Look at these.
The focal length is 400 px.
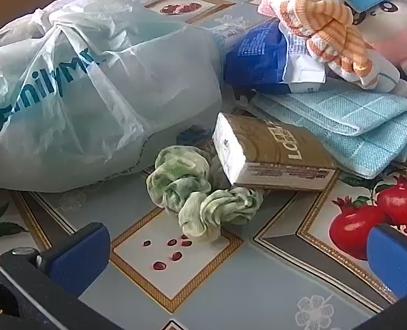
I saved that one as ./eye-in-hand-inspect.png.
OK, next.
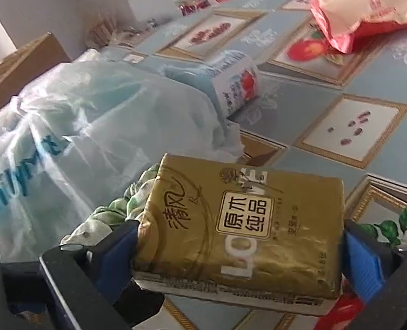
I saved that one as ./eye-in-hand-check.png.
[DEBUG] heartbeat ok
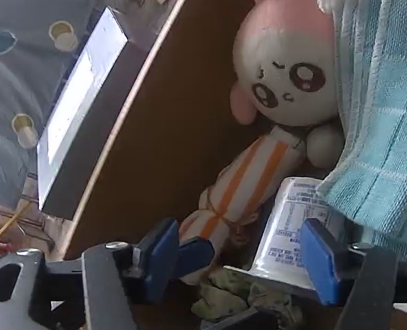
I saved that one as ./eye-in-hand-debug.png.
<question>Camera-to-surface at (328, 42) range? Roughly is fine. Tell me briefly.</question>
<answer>The depth at the surface at (328, 42) is 20 cm.</answer>
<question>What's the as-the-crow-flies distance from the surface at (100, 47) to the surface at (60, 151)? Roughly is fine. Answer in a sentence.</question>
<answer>The straight-line distance between the surface at (100, 47) and the surface at (60, 151) is 34 cm.</answer>
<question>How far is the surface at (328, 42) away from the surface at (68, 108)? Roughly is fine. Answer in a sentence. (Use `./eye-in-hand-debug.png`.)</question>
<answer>The direct distance between the surface at (328, 42) and the surface at (68, 108) works out to 117 cm.</answer>
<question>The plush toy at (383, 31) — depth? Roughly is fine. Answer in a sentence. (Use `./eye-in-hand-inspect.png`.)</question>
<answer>The range from the camera to the plush toy at (383, 31) is 36 cm.</answer>
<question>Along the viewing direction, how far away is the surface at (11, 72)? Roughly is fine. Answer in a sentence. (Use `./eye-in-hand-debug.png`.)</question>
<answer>Relative to the camera, the surface at (11, 72) sits at a depth of 204 cm.</answer>
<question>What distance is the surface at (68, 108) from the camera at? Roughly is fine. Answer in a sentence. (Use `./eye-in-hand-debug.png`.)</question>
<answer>Relative to the camera, the surface at (68, 108) sits at a depth of 125 cm.</answer>
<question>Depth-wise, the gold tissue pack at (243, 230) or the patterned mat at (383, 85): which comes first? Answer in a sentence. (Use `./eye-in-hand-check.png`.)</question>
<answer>Weighing the gold tissue pack at (243, 230) against the patterned mat at (383, 85) for camera distance, the nearer is the gold tissue pack.</answer>
